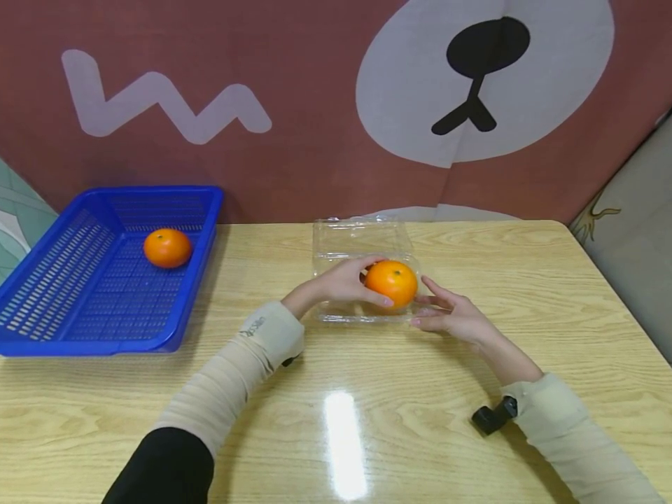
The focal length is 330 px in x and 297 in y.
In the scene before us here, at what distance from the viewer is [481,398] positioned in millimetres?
445

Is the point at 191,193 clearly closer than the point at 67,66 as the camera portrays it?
No

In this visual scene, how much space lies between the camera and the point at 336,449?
0.395 metres

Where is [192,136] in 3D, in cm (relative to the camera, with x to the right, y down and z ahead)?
(-22.3, -19.8, 50.4)

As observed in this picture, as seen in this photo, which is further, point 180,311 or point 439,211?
point 439,211

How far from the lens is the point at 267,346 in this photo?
1.198ft

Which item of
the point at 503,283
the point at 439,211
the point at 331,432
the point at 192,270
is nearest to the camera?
the point at 331,432

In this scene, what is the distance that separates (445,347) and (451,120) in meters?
0.377

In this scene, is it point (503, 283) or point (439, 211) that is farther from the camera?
point (439, 211)

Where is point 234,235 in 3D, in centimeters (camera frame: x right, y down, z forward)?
(-20.6, -3.8, 66.2)

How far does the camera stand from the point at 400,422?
418 millimetres

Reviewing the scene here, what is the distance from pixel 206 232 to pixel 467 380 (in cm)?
45.5

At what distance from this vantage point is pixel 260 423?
0.417 meters

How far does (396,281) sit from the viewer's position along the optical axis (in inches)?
18.14

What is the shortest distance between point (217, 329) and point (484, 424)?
39.3 centimetres

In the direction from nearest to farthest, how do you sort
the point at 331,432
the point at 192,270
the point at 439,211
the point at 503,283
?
the point at 331,432 → the point at 192,270 → the point at 503,283 → the point at 439,211

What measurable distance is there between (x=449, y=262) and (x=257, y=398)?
1.328 feet

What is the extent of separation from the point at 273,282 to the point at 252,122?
0.289 metres

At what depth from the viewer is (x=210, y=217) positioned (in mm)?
537

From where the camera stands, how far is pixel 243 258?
61.7 centimetres

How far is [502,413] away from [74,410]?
1.794 ft

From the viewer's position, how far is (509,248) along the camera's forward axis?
63.0 cm

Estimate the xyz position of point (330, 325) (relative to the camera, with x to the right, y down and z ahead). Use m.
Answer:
(-0.009, 0.127, 0.517)
